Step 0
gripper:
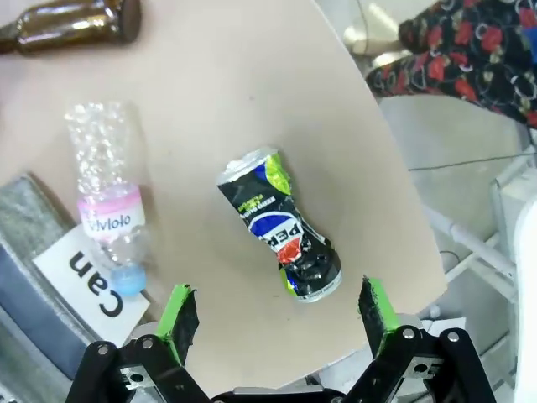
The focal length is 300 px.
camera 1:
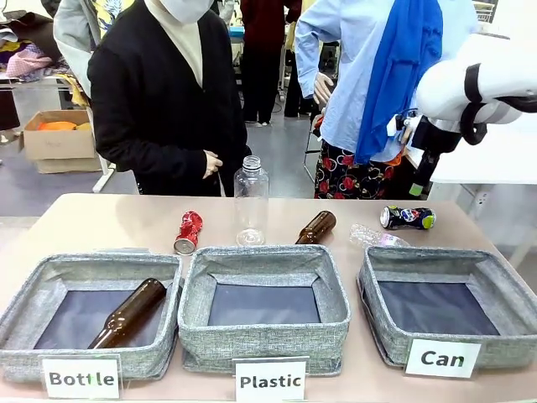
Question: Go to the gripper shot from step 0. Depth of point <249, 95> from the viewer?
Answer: The depth is 9.7 inches.

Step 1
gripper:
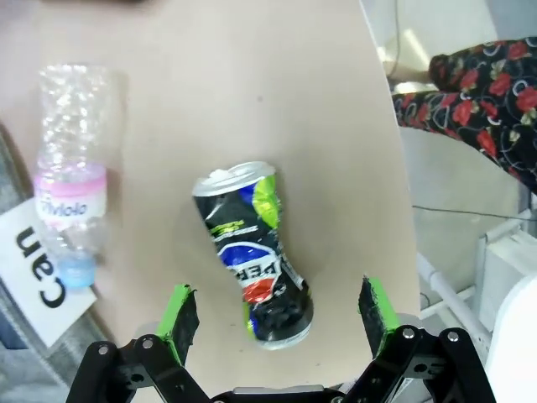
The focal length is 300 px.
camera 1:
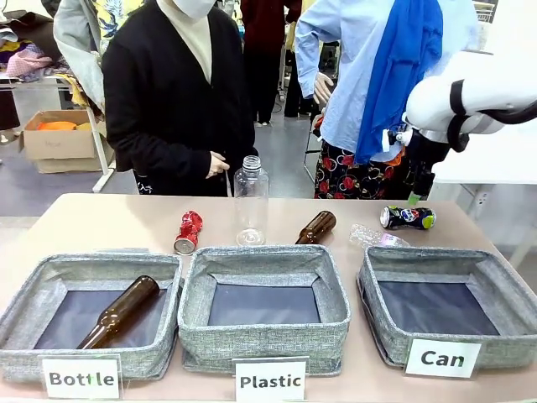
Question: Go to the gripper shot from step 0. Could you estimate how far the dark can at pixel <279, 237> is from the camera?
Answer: Around 9.4 inches.

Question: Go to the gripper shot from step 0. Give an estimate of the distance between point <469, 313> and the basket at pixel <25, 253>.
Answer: Just about 79.6 inches.

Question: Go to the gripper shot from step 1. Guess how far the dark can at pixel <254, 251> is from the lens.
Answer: Close to 7.6 inches.

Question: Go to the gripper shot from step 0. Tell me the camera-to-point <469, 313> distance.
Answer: Its depth is about 58.8 inches.

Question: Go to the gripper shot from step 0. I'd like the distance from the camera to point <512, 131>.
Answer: Depth: 46.2 inches.

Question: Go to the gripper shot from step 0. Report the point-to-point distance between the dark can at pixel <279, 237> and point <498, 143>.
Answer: Roughly 59.5 inches in a straight line.

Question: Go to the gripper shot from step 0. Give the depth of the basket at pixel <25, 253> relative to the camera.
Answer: Estimated at 7.6 inches.

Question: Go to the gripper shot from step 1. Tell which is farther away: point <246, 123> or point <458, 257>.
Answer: It's point <458, 257>.

